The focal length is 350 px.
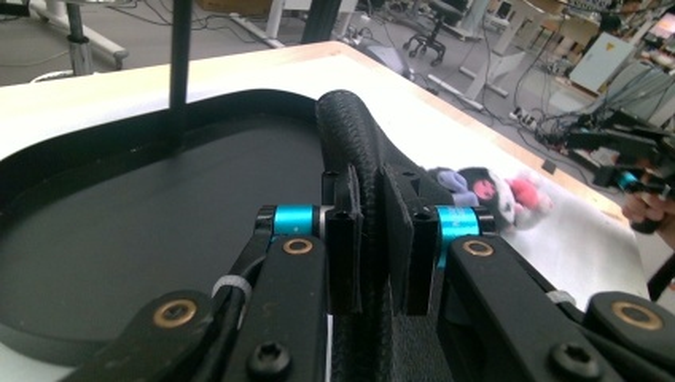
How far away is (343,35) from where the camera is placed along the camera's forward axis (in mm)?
2510

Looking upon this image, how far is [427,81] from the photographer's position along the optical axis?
2534 millimetres

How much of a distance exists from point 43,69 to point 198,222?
1.555 meters

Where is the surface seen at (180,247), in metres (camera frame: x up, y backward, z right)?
(-0.035, -0.215, -0.098)

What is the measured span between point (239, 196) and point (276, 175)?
0.045 m

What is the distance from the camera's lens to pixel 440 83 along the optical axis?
255.8 centimetres

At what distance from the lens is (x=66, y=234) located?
7.83 inches

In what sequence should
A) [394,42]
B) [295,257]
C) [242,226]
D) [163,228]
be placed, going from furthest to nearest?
[394,42] > [242,226] > [163,228] > [295,257]

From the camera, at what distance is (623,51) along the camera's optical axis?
3.120 m

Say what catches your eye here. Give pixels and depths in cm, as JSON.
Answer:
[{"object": "tray floor", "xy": [118, 207], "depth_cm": 22.2}]

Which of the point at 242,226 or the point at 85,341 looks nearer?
the point at 85,341

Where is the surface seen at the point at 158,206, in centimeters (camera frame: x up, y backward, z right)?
(-1.0, -23.3, -12.1)

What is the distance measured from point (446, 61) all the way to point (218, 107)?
310.6 cm

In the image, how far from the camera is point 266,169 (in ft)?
0.993

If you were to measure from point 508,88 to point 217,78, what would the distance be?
3.152 meters

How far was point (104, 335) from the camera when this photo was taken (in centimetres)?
16.8

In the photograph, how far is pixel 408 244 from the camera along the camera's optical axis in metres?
0.078

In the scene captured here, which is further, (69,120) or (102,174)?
(69,120)
